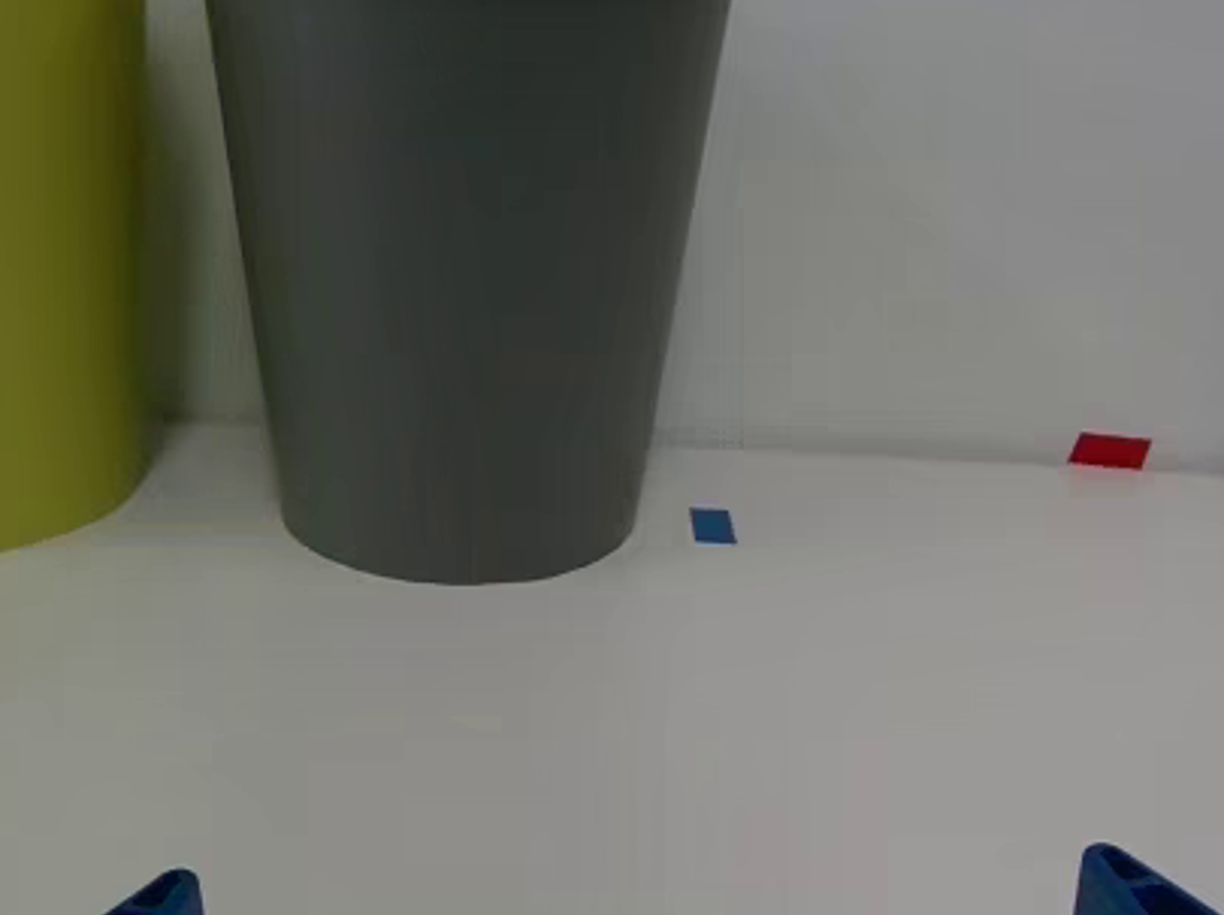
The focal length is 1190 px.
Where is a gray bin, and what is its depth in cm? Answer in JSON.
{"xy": [466, 243], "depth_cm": 40.3}
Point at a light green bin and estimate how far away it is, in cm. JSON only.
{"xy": [31, 231], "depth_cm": 41.8}
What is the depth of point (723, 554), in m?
0.519
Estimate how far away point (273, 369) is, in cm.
46.1
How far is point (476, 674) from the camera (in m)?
0.412
